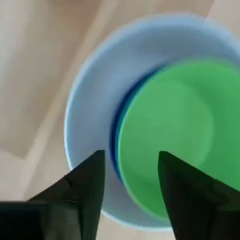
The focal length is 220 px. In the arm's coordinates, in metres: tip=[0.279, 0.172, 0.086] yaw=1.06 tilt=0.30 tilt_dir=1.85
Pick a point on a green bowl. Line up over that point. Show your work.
Green bowl: at (189, 133)
Going straight down, the gripper lands at: (101, 129)
Offset right in the image ≈ 0.072 m
Offset up in the image ≈ -0.002 m
Image right, in the arm's axes = (cos(yaw), sin(yaw)) = (cos(1.06), sin(1.06)) = (0.489, 0.872)
Image up, in the arm's axes = (-sin(yaw), cos(yaw)) = (-0.872, 0.489)
Move = offset right × image right + offset up × image up = 0.072 × (0.489, 0.872) + (-0.002) × (-0.872, 0.489) = (0.037, 0.062) m
Target = tip + move = (0.279, 0.172) + (0.037, 0.062) = (0.316, 0.234) m
Distance to move = √(0.037² + 0.062²) = 0.072 m
Lined up already (within 0.02 m)? 0.072 ≥ 0.02, so no
